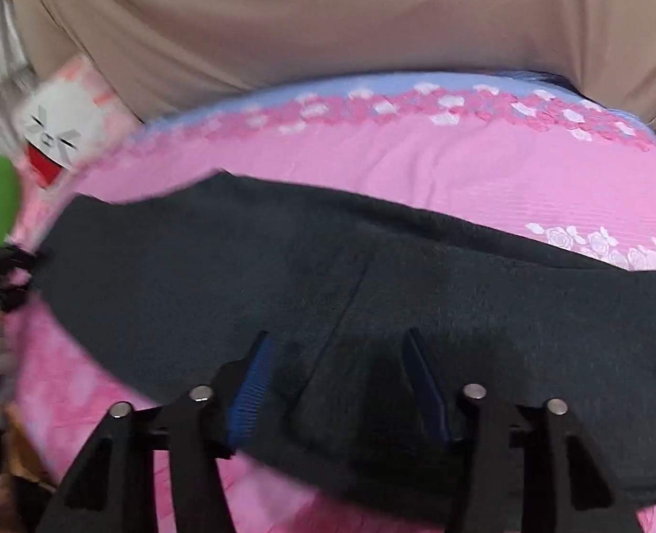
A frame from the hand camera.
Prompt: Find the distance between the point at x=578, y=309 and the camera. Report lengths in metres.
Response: 0.118 metres

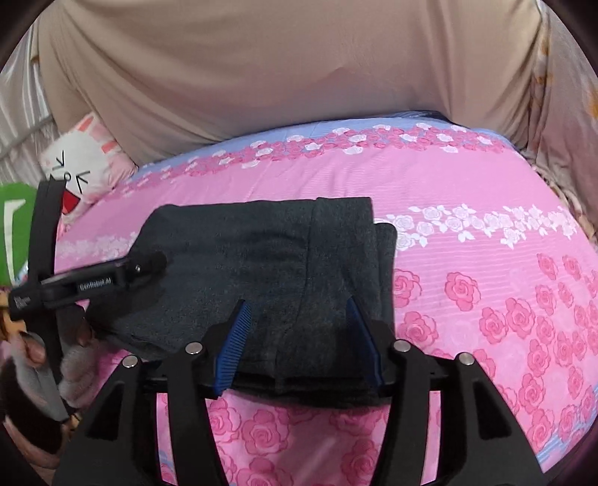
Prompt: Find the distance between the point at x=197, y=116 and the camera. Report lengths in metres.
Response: 0.503 metres

